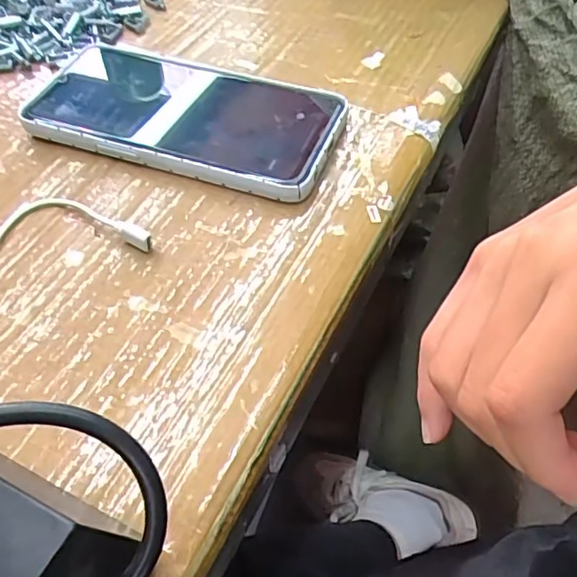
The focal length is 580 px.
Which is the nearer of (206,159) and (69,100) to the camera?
(206,159)

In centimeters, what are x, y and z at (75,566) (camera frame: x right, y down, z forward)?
(-5.5, 7.2, 14.8)

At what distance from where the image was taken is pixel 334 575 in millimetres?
470

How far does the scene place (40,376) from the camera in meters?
0.225

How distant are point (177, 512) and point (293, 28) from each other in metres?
0.308

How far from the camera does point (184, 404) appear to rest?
0.220 metres

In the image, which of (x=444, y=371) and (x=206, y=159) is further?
(x=206, y=159)

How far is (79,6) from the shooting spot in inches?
15.16

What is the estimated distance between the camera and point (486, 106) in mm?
516

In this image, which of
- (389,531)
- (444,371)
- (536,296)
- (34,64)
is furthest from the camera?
(389,531)

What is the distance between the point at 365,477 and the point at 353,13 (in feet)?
1.699

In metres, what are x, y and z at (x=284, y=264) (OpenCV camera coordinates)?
(-0.002, -0.011, 0.258)

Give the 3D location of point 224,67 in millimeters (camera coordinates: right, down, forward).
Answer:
(-39, -134, 348)

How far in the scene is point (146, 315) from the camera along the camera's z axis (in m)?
0.243

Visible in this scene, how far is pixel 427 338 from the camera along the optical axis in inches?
7.82

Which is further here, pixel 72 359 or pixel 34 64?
pixel 34 64

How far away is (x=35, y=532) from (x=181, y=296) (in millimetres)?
122

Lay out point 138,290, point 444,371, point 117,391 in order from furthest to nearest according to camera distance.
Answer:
1. point 138,290
2. point 117,391
3. point 444,371

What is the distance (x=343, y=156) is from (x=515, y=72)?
20.3cm

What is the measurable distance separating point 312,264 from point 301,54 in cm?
16.8

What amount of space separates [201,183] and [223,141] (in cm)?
2.5

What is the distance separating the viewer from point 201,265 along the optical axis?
25.8cm

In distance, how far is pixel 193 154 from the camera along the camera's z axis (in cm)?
28.7
